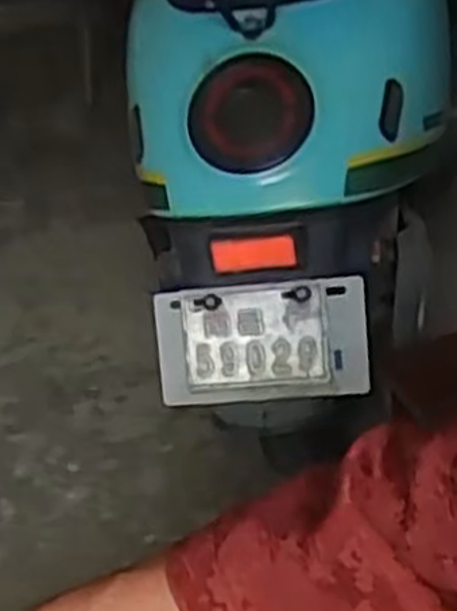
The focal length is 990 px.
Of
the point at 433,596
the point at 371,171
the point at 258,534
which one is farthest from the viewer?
the point at 371,171

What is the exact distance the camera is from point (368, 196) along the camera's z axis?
1.028 metres

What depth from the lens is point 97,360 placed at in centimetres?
165.6

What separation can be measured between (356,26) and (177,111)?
224 mm

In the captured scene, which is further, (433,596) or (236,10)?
(236,10)

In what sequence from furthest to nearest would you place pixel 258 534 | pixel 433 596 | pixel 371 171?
pixel 371 171 > pixel 258 534 > pixel 433 596

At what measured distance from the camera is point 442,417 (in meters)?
1.086

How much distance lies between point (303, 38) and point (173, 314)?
0.311 m

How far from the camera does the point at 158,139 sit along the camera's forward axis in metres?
1.086

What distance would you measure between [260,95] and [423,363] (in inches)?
13.34

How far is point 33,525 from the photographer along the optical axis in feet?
4.102

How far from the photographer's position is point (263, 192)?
3.233 ft

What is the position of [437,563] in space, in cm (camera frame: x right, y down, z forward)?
(8.2, 10.0, 37.2)

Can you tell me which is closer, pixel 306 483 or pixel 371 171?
pixel 306 483

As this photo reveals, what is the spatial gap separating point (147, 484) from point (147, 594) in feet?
2.948

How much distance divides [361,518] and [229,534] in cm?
6.0

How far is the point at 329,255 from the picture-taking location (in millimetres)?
1060

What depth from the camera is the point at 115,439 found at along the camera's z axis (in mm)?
1409

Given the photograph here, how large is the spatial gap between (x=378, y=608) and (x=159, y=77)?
80.5cm

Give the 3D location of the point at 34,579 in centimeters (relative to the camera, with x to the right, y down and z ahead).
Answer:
(-23.1, 32.4, 115.9)

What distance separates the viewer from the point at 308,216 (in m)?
1.003

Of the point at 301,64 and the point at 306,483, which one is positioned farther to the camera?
the point at 301,64

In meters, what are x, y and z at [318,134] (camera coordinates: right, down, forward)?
(0.088, -0.162, 0.981)
